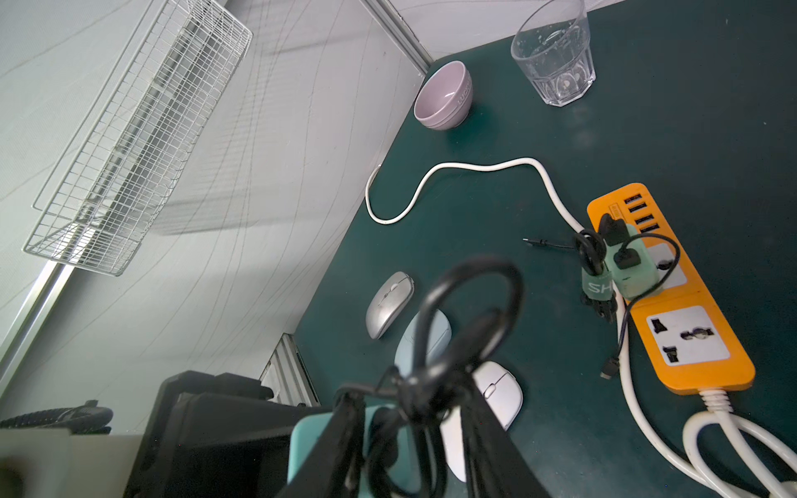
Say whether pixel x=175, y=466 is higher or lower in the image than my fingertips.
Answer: lower
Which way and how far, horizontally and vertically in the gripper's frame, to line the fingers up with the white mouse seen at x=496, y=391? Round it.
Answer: 9cm right; 17cm down
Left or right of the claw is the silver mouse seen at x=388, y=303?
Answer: left
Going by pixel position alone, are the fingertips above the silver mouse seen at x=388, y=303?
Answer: no
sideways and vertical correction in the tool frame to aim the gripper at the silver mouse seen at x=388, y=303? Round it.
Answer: 3cm left; 19cm down
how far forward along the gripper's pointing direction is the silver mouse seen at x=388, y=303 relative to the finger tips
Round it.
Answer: 29cm
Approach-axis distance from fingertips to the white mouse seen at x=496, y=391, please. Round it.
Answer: 13cm
